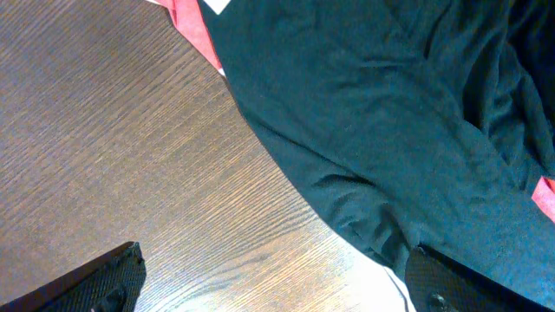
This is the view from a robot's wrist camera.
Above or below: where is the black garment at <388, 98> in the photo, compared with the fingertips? Above.
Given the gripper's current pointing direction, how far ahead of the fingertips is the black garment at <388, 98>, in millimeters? Approx. 172 millimeters.
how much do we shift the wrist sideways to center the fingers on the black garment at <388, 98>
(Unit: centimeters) 9.7 centimeters right.
